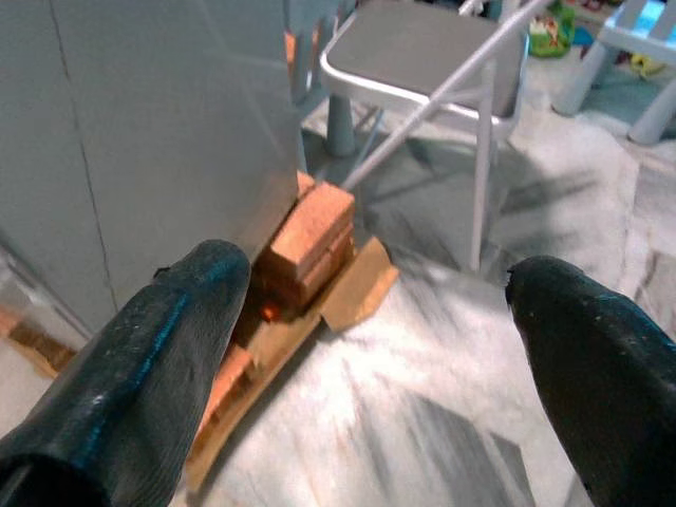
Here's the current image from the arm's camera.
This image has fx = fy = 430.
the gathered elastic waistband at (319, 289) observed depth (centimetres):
No gathered elastic waistband in view.
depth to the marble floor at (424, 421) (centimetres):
77
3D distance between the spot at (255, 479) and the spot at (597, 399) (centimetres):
75
